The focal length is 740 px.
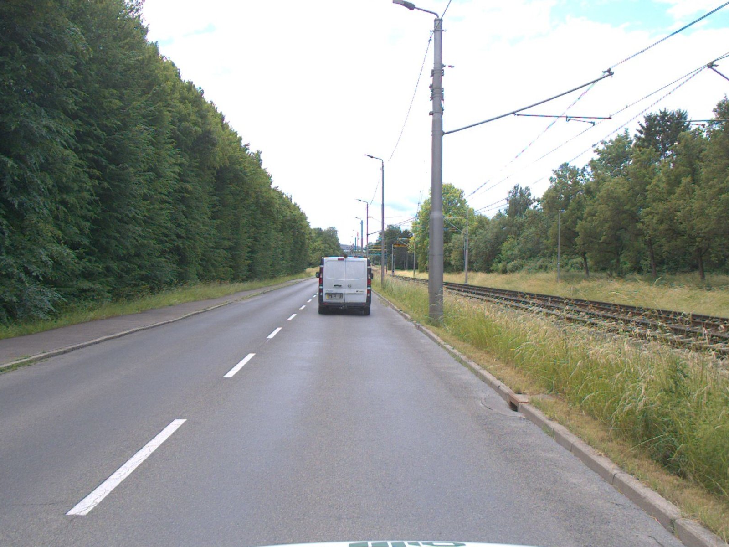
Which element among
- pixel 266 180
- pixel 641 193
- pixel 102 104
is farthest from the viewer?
pixel 266 180

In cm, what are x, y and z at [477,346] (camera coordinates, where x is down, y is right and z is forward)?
(134, 216, 1413)

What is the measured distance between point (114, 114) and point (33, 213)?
7.66 m

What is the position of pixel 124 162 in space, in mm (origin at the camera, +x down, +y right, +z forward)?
(-3744, -8495, 26079)

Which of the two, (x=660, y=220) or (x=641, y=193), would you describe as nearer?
(x=660, y=220)

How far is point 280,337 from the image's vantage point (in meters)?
17.0

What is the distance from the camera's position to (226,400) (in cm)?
861

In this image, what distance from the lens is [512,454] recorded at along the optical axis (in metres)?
6.39

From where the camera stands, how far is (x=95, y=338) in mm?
16804

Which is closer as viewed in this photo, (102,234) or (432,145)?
(432,145)

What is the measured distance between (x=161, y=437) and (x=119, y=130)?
2186 centimetres

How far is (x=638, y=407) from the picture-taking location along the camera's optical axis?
646 centimetres

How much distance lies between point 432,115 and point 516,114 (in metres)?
2.50

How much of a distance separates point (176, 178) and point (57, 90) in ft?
39.8

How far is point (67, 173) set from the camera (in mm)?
22097

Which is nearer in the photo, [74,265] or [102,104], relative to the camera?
[74,265]

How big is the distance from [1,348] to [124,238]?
49.1ft

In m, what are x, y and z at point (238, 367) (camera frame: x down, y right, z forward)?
(1.42, -2.00, 11.69)

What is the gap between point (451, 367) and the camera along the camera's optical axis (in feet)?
39.9

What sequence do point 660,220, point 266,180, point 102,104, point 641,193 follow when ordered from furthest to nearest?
point 266,180, point 641,193, point 660,220, point 102,104

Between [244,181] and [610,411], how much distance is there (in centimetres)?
4830

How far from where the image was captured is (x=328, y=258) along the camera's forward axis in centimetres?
2486

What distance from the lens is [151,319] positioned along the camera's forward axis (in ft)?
79.1
